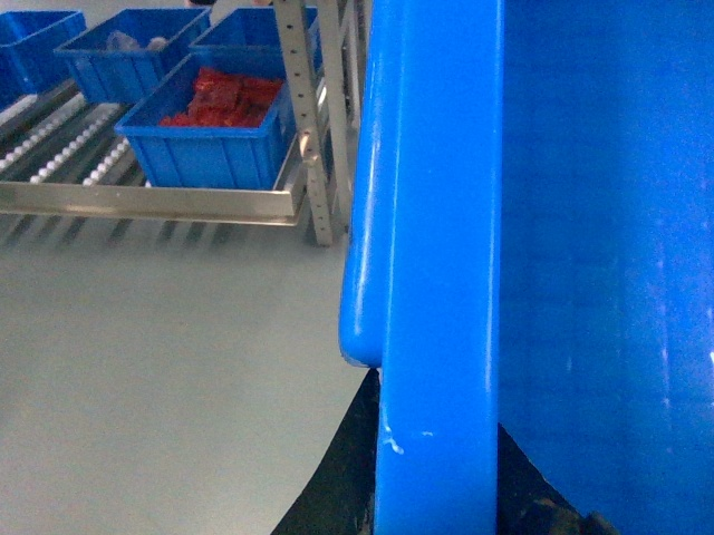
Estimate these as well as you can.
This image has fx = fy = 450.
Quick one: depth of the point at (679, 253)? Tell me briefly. Depth: 21.3 cm.
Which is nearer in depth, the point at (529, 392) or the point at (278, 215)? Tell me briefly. The point at (529, 392) sits closer.
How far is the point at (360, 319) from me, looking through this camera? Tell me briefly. It's 6.7 cm away.
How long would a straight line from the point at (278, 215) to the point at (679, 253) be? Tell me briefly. approx 96.4 cm
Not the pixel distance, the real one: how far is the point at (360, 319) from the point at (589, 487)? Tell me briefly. About 18.0 cm, straight-line.
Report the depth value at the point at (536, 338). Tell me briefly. It's roughly 21.0 cm from the lens.
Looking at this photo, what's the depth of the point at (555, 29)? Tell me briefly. Somewhere near 23.9 cm.
